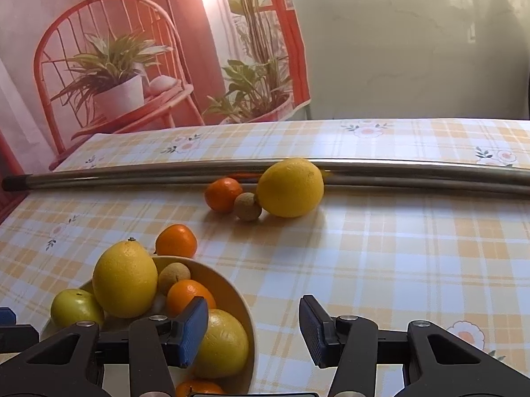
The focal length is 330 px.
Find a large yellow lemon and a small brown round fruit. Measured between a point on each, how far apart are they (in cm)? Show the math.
Large yellow lemon: pixel (289, 190), depth ≈ 29.3 cm
Small brown round fruit: pixel (247, 208), depth ≈ 32.2 cm
Offset in the image plane ≈ 4.1 cm
Depth offset = 32.2 − 29.3 = 2.9 cm
Straight-line distance = √(offset in the image plane² + depth offset²) = √(4.1² + 2.9²) = 5.0 cm
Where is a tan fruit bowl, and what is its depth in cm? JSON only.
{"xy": [116, 382], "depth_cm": 21.4}
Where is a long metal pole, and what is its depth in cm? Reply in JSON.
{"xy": [338, 172], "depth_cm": 32.7}
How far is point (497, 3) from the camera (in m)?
0.820
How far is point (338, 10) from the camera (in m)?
1.088
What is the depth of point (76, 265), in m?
0.347
